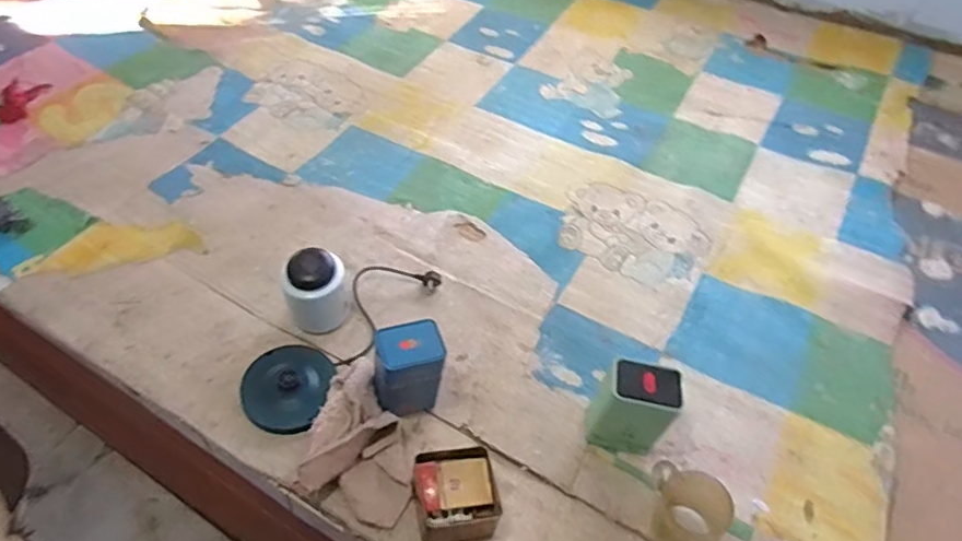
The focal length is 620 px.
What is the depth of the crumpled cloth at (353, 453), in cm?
81.9
